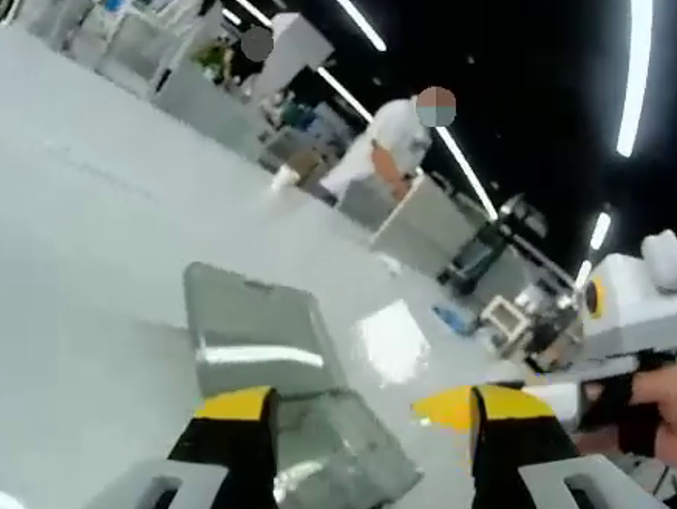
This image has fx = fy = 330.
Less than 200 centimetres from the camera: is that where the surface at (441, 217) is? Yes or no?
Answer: Yes.
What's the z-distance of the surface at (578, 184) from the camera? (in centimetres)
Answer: 325.1 centimetres.
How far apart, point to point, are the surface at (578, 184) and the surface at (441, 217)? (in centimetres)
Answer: 319.2 centimetres.
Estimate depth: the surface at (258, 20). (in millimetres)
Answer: 4911 millimetres.
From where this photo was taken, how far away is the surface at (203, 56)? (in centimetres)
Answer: 258.9 centimetres.
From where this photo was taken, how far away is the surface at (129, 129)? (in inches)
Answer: 23.0 inches.
